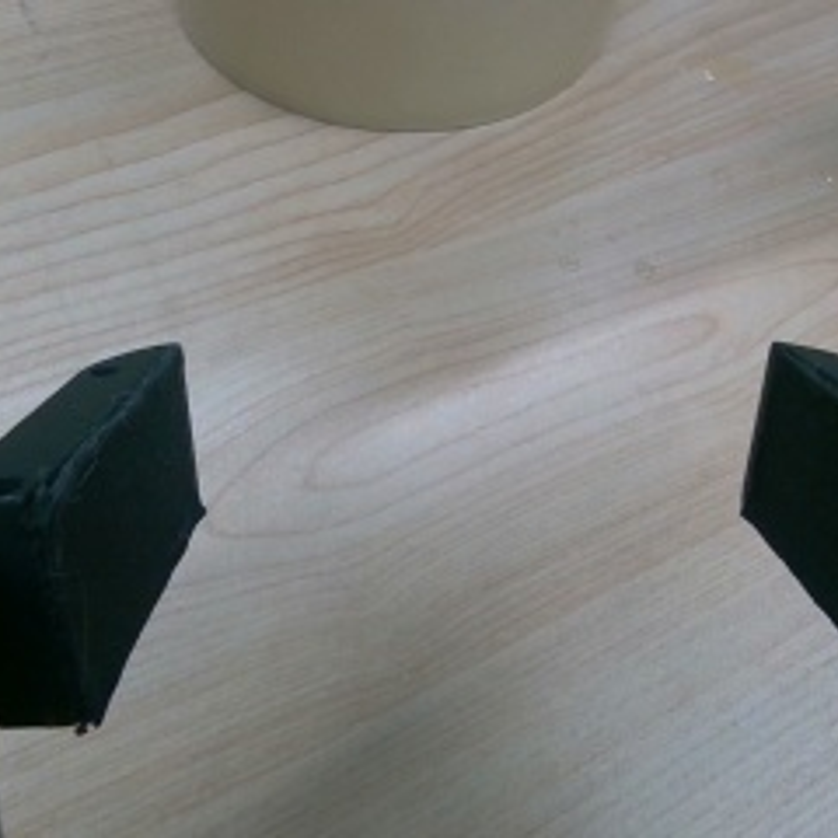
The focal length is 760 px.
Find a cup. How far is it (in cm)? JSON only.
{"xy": [385, 64], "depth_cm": 18.6}
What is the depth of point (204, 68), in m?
0.21
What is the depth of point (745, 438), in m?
0.17
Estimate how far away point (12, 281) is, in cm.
17.2
